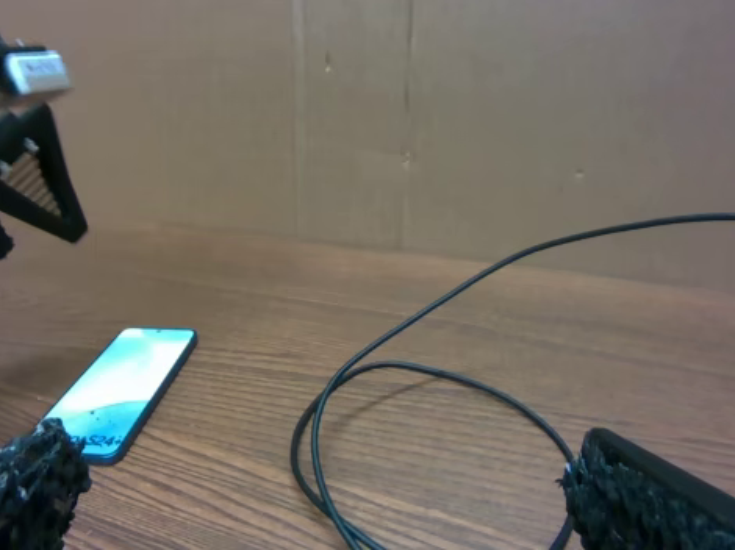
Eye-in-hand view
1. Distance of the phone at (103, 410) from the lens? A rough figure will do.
Estimated at 38 centimeters.
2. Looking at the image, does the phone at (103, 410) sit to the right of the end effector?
No
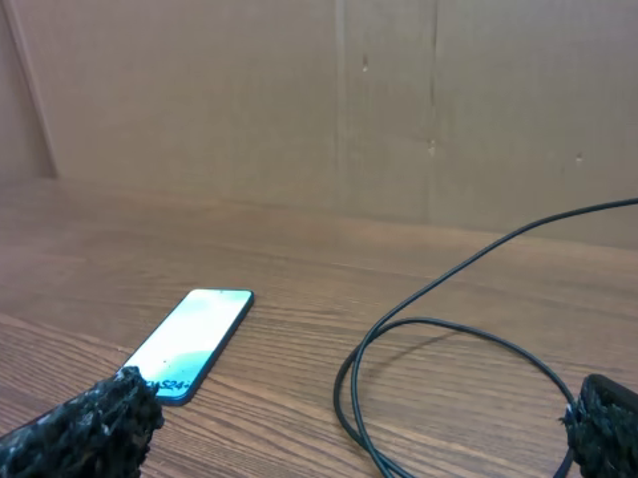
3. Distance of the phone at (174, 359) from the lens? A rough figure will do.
Estimated at 38 centimeters.
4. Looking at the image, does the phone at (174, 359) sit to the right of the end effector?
No
